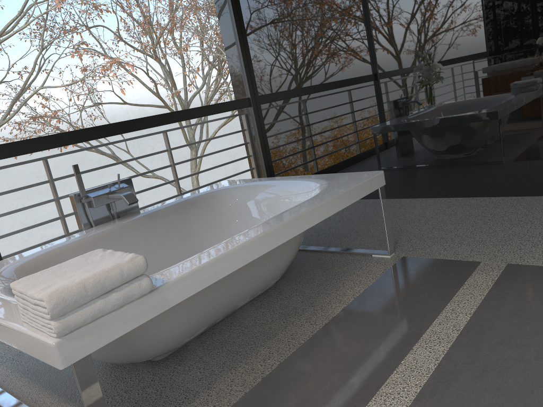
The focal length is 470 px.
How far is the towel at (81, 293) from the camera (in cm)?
146.5
